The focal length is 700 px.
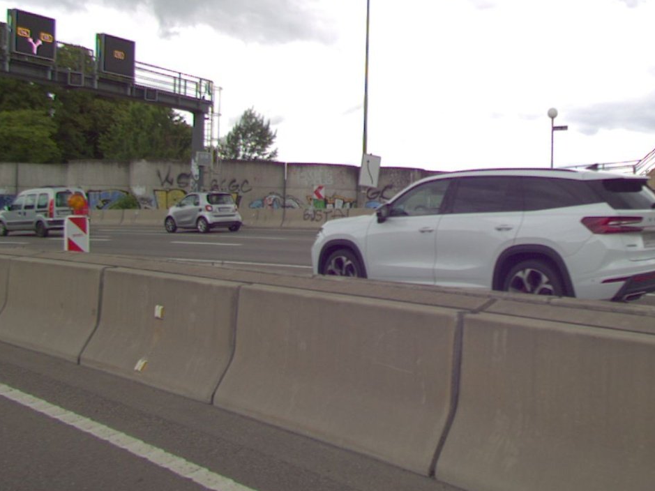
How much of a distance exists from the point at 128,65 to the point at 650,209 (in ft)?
88.2

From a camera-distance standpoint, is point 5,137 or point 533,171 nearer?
point 533,171

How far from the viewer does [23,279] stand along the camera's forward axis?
7.69 meters

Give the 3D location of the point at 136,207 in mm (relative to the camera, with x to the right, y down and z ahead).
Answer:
(-10915, -2241, 42879)

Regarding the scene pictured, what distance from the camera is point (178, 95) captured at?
33.4m

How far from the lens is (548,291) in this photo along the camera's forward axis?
6.57m

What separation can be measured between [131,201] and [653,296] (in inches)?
1561

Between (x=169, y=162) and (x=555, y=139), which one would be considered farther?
(x=169, y=162)

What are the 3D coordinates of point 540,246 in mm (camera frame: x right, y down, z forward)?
(2089, 17, 6606)

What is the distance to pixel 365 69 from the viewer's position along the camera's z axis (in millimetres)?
27130

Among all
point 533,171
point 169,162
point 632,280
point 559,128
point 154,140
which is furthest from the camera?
point 154,140

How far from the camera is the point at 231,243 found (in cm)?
2275

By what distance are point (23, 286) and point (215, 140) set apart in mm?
27574

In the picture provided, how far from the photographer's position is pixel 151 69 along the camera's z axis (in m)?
30.9

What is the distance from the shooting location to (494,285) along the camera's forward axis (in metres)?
7.07

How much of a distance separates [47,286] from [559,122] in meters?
25.3

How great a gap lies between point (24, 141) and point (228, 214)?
92.8ft

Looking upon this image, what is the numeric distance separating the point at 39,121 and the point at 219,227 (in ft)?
99.3

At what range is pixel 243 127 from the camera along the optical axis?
81032mm

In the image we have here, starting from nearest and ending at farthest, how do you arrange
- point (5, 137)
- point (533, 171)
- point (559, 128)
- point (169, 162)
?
point (533, 171), point (559, 128), point (169, 162), point (5, 137)

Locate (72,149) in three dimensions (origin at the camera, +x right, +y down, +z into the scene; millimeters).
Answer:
(-21464, -8174, 63415)

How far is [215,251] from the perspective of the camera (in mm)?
19307
